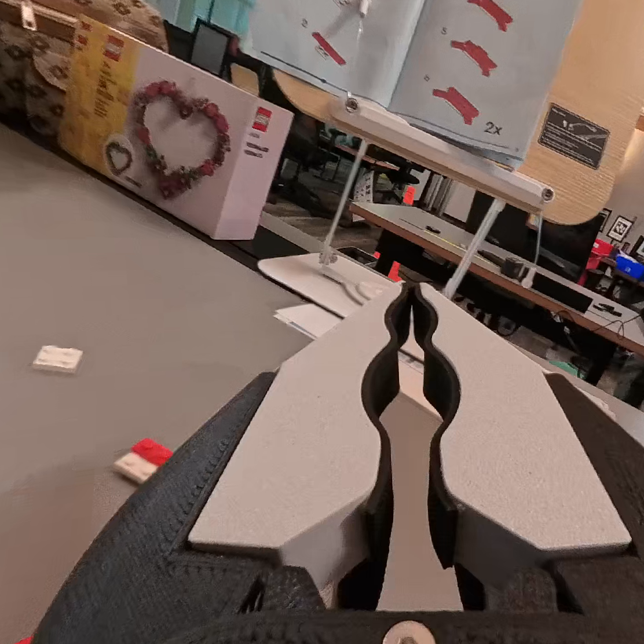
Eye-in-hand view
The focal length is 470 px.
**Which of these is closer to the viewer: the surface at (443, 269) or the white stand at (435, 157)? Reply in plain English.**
Pretty sure it's the white stand at (435, 157).

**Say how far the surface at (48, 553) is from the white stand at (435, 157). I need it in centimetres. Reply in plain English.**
That's roughly 36.5 centimeters.

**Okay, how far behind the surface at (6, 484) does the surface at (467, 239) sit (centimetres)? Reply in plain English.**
Estimated 184.5 centimeters.

